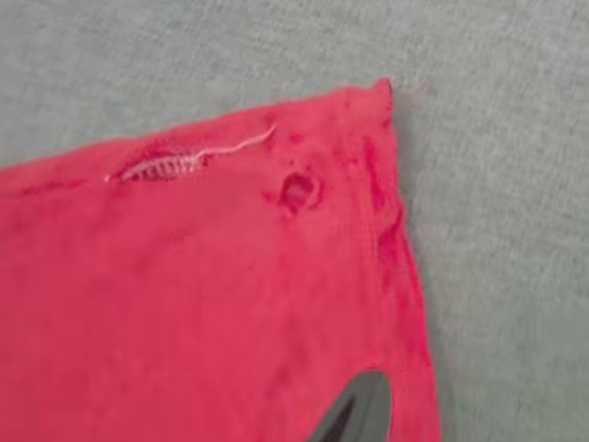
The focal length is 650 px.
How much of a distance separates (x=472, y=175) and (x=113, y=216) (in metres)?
0.11

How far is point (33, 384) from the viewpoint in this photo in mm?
203

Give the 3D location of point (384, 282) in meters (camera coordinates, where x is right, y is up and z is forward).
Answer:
(0.025, -0.017, 0.186)

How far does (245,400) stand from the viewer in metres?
0.18

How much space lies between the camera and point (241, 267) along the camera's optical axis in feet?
0.66

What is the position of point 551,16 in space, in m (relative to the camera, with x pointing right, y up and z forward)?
(0.085, 0.071, 0.213)

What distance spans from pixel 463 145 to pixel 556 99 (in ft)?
0.11

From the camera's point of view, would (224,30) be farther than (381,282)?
Yes

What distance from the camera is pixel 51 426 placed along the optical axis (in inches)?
7.75

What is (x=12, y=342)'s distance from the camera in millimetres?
209

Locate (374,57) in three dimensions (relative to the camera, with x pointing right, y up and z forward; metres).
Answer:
(0.026, 0.055, 0.223)

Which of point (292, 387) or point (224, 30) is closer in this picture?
point (292, 387)

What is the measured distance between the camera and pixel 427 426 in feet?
0.56

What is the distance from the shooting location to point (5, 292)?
0.22 metres

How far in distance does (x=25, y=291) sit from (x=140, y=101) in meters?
0.07

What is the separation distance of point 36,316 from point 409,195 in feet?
0.36

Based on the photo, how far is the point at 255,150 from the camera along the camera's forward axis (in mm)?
212

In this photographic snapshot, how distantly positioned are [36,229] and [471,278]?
129mm

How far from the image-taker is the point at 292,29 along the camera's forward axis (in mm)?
236

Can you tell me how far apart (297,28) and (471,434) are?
14.7 cm

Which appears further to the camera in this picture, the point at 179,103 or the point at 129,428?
the point at 179,103
